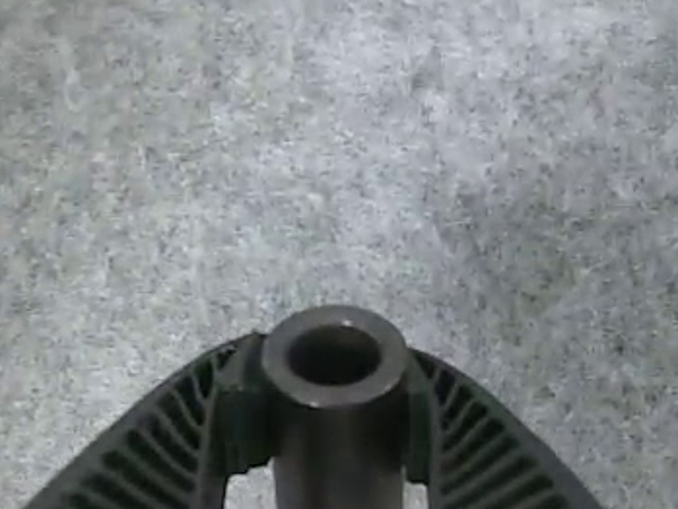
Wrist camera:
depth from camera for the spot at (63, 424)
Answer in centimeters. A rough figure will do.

I'd estimate 21 cm.

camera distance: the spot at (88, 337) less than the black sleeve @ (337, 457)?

No

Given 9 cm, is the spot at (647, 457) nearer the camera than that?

No

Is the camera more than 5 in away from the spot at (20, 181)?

Yes

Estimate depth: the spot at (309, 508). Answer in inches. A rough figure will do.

About 5 in.

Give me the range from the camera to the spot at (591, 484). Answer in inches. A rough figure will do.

Around 8 in.

